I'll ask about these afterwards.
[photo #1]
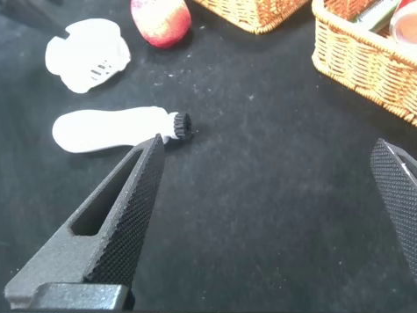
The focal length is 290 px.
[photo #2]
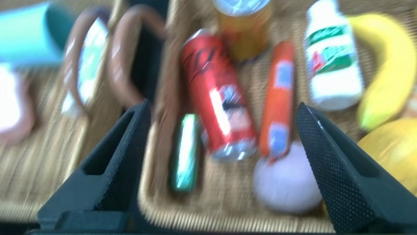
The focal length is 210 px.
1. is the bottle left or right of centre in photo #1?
Left
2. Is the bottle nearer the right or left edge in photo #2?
Right
